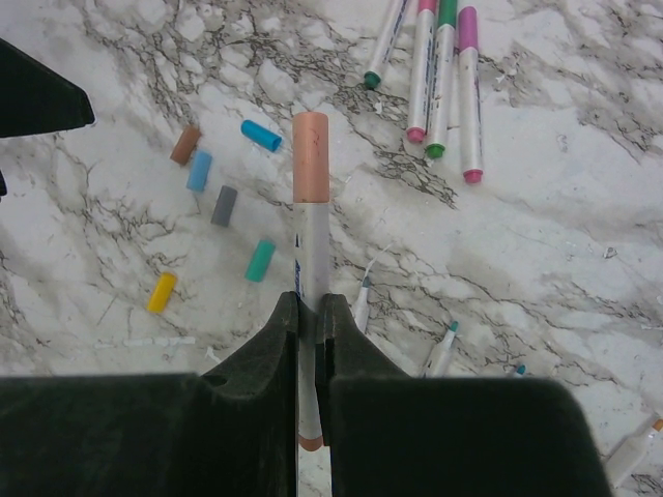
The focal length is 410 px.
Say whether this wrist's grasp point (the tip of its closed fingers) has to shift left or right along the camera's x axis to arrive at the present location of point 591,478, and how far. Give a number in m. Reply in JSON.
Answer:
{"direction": "right", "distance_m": 0.026}

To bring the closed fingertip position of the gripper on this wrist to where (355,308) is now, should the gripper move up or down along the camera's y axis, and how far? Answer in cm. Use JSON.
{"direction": "down", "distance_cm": 2.2}

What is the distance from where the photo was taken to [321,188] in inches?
5.43

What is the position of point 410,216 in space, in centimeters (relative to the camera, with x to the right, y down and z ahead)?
(5.5, -2.4, 28.9)

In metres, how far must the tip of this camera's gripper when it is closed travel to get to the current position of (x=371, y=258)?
0.148

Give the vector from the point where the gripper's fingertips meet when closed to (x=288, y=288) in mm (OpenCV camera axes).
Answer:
(-26, 10, 154)

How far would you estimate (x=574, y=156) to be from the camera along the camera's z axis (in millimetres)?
271

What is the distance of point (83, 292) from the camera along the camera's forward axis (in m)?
0.336

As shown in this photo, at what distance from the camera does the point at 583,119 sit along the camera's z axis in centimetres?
27.2

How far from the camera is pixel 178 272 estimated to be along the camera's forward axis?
32.1 centimetres

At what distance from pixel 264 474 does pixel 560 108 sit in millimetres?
300

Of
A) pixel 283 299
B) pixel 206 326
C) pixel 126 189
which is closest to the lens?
pixel 283 299

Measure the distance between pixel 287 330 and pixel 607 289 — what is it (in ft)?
0.811

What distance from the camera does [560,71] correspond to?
10.88 inches

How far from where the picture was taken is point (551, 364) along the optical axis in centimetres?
26.6

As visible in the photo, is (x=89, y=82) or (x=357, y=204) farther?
(x=89, y=82)

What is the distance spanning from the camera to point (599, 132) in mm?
269

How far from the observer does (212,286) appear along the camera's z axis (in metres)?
0.315

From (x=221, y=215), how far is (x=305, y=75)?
4.93 inches

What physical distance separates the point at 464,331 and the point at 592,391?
0.286 feet

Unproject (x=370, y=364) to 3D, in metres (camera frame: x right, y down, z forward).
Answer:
(0.007, 0.023, 0.082)

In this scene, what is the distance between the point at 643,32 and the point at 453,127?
136mm

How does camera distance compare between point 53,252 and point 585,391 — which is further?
point 53,252

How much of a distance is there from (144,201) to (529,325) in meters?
0.304

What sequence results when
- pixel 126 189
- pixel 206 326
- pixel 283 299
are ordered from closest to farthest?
pixel 283 299
pixel 206 326
pixel 126 189

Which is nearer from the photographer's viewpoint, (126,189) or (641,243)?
(641,243)

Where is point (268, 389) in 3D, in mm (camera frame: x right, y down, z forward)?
(-10, 22, 65)
